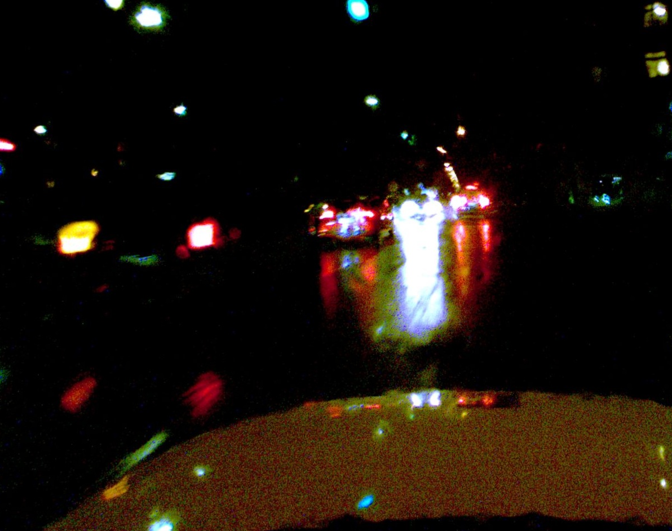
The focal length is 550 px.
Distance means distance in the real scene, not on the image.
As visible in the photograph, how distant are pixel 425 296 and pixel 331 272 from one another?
32.0 ft

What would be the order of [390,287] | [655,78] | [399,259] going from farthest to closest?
[655,78]
[399,259]
[390,287]

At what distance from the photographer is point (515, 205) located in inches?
1935

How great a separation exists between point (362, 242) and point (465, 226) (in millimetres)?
16761

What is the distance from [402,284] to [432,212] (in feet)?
94.1

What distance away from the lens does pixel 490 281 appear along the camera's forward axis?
823 centimetres

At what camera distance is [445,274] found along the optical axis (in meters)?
8.79

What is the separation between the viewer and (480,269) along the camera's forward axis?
941 centimetres

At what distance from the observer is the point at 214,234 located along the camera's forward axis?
7719 millimetres

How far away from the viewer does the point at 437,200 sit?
36.2 m

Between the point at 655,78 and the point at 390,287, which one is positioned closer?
the point at 390,287

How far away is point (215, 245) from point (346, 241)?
357 inches

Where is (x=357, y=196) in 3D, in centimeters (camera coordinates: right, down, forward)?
(72, -202, 1668)

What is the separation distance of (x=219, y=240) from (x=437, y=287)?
9.93 feet

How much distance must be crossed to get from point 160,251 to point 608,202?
118 feet

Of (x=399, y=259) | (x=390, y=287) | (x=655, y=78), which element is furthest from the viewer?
(x=655, y=78)

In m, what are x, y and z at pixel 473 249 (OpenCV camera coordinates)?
(3.07, -0.28, 11.90)

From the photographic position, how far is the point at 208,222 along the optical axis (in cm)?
763

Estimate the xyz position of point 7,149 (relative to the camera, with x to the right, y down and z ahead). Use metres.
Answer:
(-7.26, -2.74, 14.50)

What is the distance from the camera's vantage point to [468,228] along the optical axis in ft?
105

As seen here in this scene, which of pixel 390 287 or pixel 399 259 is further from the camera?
pixel 399 259

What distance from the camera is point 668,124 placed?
32923 mm
